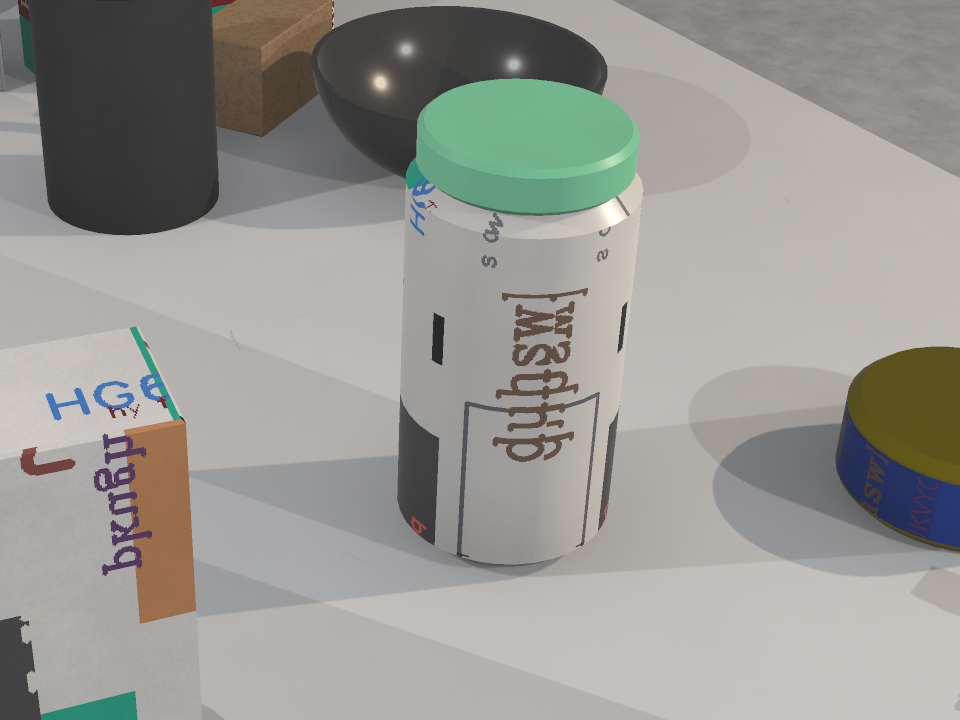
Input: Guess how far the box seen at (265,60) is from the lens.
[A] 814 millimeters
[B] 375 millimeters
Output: A
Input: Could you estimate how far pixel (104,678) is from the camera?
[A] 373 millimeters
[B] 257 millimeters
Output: A
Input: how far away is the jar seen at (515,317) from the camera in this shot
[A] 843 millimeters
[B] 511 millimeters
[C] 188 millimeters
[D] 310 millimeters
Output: B
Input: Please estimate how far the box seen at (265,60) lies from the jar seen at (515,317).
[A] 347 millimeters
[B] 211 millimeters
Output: A
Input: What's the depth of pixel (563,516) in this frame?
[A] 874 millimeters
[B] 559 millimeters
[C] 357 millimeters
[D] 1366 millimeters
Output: B
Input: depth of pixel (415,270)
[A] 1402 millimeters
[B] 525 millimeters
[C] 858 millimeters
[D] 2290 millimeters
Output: B
